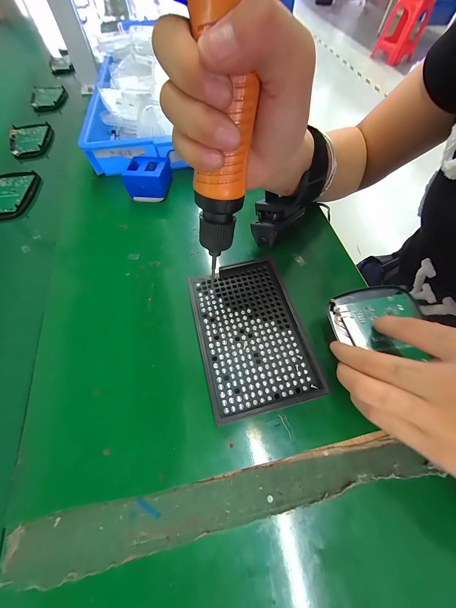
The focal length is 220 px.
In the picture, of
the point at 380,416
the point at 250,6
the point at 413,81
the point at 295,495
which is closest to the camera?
the point at 250,6

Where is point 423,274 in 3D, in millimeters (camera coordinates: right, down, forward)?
(203, -31, 225)

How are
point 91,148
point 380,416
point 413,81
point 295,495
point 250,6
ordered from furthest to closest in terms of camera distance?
point 91,148 → point 413,81 → point 295,495 → point 380,416 → point 250,6

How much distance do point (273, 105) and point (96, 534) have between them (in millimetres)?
285

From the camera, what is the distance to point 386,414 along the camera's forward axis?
0.122m

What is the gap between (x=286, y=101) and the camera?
0.105m

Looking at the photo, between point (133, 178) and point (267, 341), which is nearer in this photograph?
point (267, 341)

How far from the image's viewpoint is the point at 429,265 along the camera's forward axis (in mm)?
220

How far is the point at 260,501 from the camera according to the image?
15.3 centimetres

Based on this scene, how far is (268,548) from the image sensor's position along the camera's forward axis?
143mm

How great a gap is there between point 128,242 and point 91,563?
27.8cm

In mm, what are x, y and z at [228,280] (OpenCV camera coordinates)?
(0, -24, 221)

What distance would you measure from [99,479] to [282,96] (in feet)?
0.861

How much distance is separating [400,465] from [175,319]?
0.715 feet

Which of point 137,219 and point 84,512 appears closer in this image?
point 84,512

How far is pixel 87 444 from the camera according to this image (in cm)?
17.1

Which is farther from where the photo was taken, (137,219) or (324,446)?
(137,219)

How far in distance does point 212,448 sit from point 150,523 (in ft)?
0.199

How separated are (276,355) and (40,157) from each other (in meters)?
0.495

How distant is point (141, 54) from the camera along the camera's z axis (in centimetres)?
35.5

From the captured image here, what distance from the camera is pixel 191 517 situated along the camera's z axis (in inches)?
5.96

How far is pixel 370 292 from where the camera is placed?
0.191 meters

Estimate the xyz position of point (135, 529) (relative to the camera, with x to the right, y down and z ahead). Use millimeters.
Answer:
(-64, 156, 150)
